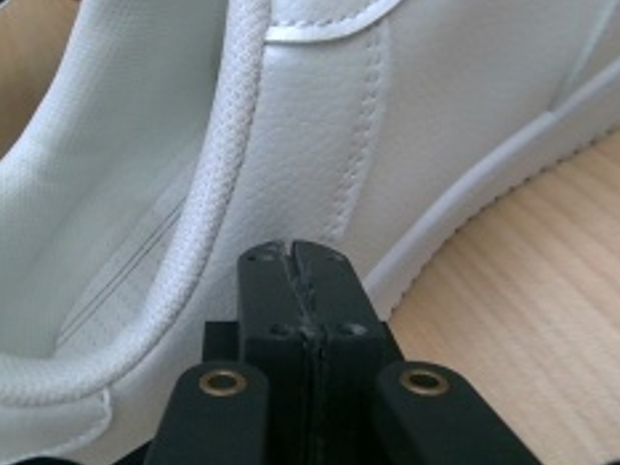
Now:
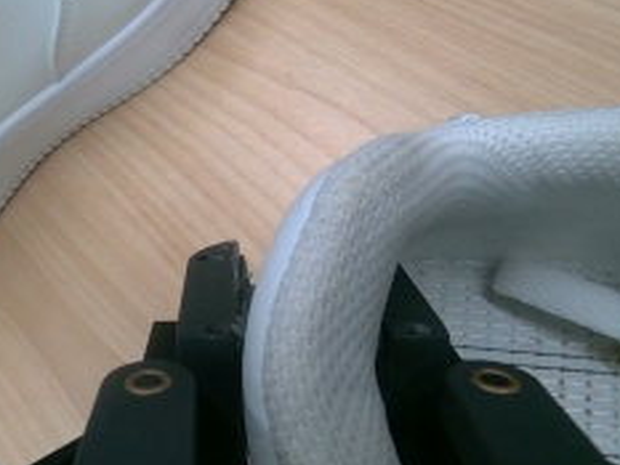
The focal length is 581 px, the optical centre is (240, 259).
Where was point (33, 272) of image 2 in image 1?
out of view
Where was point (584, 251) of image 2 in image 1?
out of view
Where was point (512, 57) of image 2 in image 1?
out of view
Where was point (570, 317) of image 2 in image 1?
out of view
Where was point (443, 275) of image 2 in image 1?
out of view
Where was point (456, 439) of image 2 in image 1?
on the gripper
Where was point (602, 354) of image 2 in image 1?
out of view
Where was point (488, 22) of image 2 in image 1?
out of view
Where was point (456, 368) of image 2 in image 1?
on the gripper
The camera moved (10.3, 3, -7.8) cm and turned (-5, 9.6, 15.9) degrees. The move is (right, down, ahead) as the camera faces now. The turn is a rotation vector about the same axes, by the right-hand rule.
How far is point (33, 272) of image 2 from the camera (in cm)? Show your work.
In image 1: out of view, so can't triangulate
Depth by eye ≈ 22.7 cm
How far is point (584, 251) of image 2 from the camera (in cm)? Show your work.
In image 1: out of view, so can't triangulate
Depth by eye ≈ 12.2 cm
